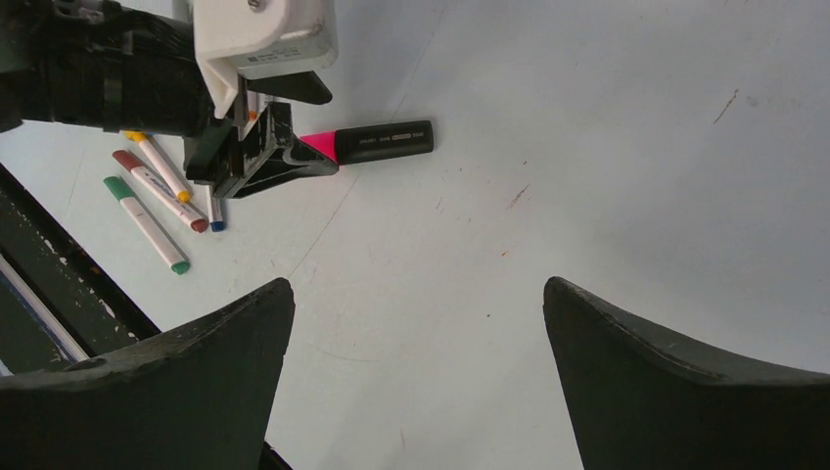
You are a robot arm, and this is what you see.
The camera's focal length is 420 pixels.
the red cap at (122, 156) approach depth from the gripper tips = 21.8 centimetres
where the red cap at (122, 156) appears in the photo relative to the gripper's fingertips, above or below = Above
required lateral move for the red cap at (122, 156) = Left
